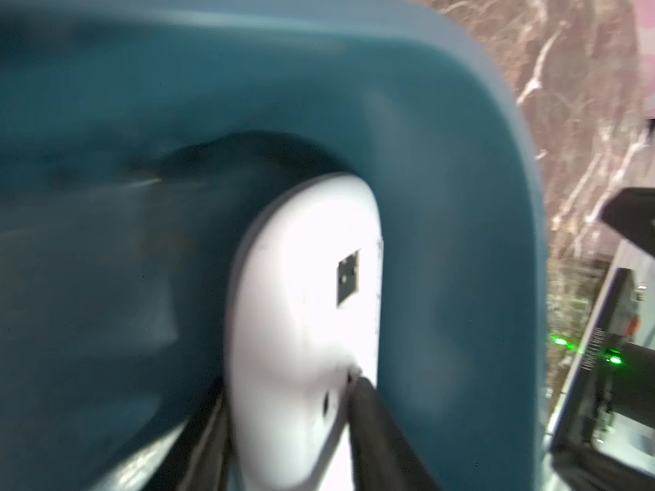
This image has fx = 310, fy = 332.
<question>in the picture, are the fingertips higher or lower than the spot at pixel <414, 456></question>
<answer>higher</answer>
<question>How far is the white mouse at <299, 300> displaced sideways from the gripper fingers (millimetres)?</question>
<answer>right by 2 mm</answer>
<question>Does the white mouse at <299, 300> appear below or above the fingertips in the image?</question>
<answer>above</answer>
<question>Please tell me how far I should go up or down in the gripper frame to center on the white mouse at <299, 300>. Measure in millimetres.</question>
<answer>up by 37 mm</answer>
